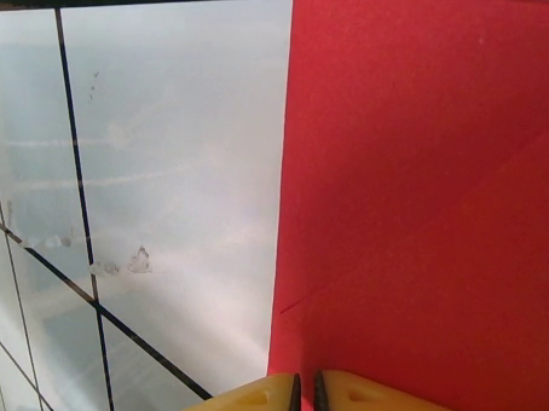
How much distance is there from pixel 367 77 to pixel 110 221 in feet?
0.343

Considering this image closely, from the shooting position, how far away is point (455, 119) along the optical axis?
0.060m

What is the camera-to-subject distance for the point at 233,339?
113 millimetres

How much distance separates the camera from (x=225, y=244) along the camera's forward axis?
10.6cm

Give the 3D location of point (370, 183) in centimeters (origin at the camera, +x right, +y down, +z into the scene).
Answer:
(1.5, -0.3, 7.2)

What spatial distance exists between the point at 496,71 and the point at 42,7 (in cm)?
14.1

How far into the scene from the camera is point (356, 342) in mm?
82

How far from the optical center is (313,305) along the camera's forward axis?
0.286 feet

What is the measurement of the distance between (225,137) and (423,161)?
4.6cm

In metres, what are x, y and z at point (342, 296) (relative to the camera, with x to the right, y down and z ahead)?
(0.012, 0.016, 0.081)

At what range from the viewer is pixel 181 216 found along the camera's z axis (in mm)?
117

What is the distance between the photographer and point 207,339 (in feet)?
0.399

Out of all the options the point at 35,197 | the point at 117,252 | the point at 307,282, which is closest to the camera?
the point at 307,282

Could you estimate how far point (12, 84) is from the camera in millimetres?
184

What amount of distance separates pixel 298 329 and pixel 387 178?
0.038m

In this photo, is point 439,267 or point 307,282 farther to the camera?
point 307,282

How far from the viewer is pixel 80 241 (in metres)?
0.170

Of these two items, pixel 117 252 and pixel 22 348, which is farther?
pixel 22 348

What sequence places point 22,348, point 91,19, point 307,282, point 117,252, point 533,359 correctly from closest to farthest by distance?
point 533,359
point 307,282
point 91,19
point 117,252
point 22,348

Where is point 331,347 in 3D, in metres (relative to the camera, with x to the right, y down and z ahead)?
(0.011, 0.026, 0.086)

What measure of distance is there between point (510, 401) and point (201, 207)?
2.88 inches

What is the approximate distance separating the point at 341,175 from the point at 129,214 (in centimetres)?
8.0

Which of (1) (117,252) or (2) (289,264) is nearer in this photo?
(2) (289,264)
